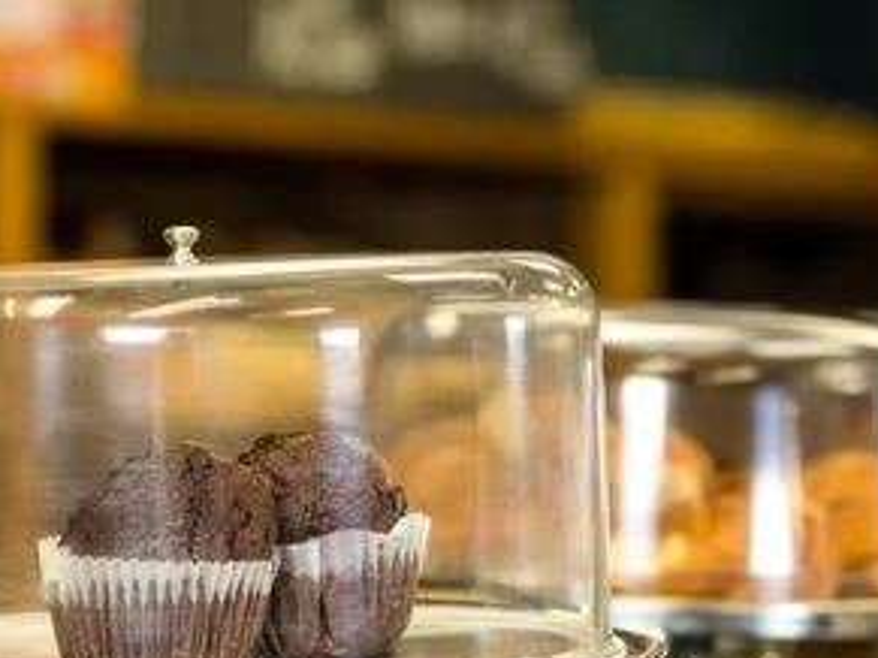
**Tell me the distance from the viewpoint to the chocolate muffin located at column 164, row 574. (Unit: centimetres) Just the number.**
179.2

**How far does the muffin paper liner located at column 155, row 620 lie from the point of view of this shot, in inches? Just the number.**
70.4

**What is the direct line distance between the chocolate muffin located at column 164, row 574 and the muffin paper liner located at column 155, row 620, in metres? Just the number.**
0.017

